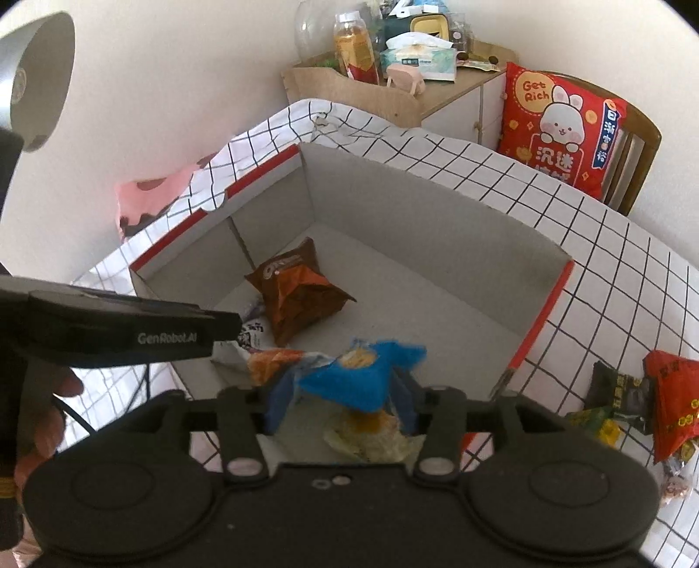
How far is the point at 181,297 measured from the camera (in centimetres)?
29.4

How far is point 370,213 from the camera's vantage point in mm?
306

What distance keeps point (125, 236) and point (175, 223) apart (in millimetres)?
109

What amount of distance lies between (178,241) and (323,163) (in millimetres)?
158

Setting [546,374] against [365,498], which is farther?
[546,374]

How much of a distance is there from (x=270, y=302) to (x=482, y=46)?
982 millimetres

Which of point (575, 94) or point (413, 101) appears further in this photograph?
point (575, 94)

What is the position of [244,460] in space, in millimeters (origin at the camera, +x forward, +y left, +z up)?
(58, 20, -33)

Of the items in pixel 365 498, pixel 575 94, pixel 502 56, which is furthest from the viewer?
pixel 502 56

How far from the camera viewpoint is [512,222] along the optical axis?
0.642 ft

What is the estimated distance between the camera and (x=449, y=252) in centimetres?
26.1

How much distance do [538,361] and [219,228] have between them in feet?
1.031

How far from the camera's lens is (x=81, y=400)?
285 mm

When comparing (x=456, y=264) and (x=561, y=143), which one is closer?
(x=456, y=264)

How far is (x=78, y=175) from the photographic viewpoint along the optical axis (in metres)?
0.405

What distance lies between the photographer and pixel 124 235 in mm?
421

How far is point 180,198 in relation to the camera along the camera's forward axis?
0.480 metres

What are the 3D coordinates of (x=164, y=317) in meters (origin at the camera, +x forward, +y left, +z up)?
(0.106, 0.066, -0.007)

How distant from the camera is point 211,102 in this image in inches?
20.69

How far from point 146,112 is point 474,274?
1.963 feet

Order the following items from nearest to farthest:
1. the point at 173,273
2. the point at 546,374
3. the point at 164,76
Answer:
the point at 546,374
the point at 173,273
the point at 164,76

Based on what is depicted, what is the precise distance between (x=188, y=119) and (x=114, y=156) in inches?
6.42

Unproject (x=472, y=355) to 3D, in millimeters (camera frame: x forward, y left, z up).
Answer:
(255, -107, -48)
